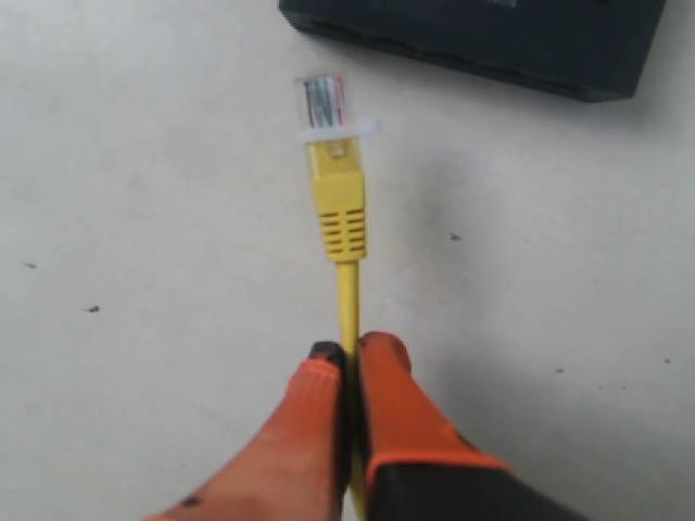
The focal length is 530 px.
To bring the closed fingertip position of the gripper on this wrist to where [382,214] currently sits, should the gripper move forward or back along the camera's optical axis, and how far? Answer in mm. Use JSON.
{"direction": "forward", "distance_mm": 32}

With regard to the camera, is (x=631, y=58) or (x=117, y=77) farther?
(x=117, y=77)

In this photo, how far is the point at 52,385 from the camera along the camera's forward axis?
16.9 cm

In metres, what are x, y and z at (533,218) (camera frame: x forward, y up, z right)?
(0.150, 0.005, 0.052)

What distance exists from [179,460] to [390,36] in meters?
0.14

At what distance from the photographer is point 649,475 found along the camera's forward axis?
163mm

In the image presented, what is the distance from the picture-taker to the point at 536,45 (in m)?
0.12

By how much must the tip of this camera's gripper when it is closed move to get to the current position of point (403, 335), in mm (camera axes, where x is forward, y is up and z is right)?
(39, 5, 15)

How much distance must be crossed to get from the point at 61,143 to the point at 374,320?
10.3cm

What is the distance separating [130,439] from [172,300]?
49mm

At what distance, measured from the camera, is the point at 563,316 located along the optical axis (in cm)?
15.5

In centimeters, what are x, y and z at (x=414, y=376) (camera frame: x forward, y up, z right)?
(16.1, -4.2, 2.0)

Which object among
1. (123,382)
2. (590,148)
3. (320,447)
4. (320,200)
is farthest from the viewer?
(123,382)

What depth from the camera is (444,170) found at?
0.15 meters

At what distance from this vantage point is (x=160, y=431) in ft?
0.56

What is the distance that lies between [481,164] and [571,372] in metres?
0.07

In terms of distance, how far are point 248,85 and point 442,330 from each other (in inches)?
3.52

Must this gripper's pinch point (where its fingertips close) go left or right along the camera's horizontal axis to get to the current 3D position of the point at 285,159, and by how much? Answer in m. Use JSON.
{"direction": "left", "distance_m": 0.019}

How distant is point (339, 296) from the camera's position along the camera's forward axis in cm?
11.4

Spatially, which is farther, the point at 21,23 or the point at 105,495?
the point at 105,495

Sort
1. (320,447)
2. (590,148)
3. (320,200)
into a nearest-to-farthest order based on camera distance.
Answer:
1. (320,447)
2. (320,200)
3. (590,148)

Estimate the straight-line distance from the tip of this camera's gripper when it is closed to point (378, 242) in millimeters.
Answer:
48

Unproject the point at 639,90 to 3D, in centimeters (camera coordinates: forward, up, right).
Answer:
(14.2, 3.9, 7.7)

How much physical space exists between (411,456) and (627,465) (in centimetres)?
12.5

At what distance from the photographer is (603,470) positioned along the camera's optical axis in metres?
0.16

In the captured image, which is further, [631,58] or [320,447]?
[631,58]

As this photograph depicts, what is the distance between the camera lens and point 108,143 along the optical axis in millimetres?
153
